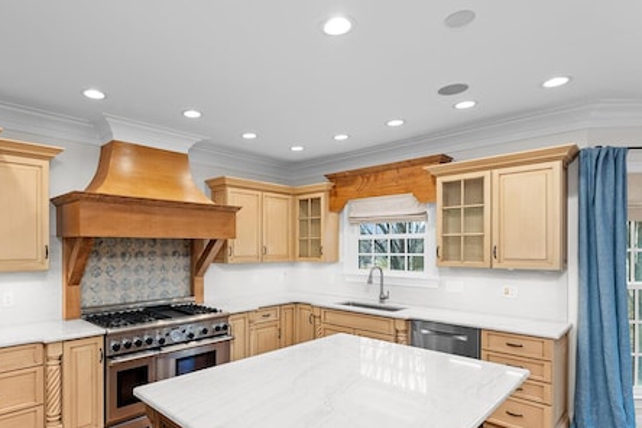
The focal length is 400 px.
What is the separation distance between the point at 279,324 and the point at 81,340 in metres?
2.21

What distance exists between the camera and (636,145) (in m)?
3.51

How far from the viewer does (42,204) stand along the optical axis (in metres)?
2.84

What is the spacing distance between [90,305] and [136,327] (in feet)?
2.17

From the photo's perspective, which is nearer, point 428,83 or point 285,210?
point 428,83

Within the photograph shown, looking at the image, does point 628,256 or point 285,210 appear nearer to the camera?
point 628,256

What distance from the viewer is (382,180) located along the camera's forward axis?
4.54 metres

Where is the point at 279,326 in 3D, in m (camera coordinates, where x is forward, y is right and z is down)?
(4.44, -0.49, 1.28)

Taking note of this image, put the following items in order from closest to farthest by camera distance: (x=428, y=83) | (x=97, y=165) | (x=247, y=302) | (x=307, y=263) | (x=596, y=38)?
(x=596, y=38) < (x=428, y=83) < (x=97, y=165) < (x=247, y=302) < (x=307, y=263)

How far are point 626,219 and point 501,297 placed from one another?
3.53ft

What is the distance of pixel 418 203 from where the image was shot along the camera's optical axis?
4.38m

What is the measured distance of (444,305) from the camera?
416 centimetres

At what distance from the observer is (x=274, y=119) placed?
11.5ft

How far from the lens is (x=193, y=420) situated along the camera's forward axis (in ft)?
4.42

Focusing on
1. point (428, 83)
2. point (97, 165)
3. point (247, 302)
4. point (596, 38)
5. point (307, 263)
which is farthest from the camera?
point (307, 263)

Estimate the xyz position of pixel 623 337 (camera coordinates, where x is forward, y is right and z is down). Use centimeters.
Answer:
(332, 224, 95)

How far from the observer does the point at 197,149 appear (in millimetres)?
4287

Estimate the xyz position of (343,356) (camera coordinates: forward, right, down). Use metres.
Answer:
(2.23, 0.11, 0.80)

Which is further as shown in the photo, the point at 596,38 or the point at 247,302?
the point at 247,302

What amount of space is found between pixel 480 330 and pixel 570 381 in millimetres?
822

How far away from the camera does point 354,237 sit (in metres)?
4.98

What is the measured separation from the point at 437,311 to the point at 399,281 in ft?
1.97

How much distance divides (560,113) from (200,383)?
135 inches
